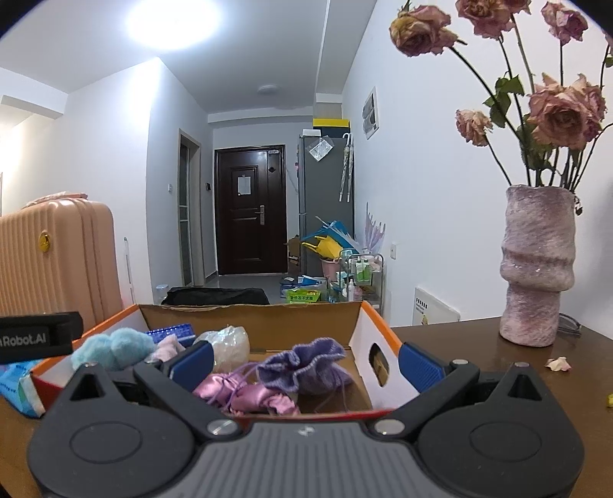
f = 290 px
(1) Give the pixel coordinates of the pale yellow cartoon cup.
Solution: I can't find the pale yellow cartoon cup in this picture.
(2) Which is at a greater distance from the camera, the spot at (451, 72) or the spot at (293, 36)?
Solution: the spot at (293, 36)
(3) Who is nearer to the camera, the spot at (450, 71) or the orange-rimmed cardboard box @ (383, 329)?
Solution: the orange-rimmed cardboard box @ (383, 329)
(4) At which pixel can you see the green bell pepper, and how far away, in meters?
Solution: I can't tell, because I don't see any green bell pepper.
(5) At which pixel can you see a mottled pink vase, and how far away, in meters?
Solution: (536, 268), 0.302m
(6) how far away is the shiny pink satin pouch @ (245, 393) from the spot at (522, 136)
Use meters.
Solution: 0.431m
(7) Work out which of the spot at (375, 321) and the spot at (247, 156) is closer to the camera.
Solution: the spot at (375, 321)
